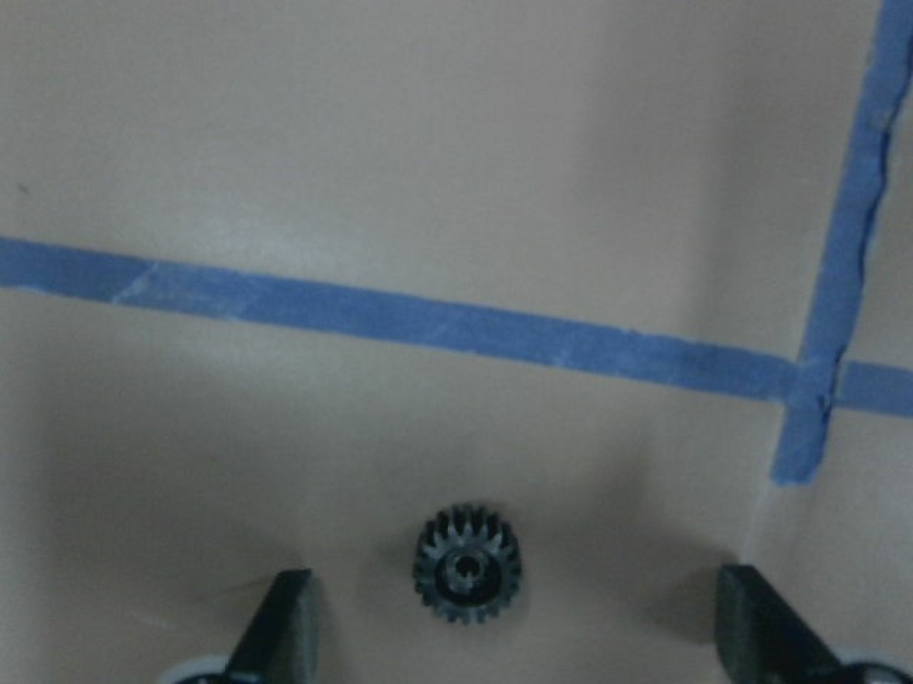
Q1. What vertical jog, in the gripper frame, puts the fingertips in line with the small black bearing gear at (470, 566)?
A1. 0.5 inches up

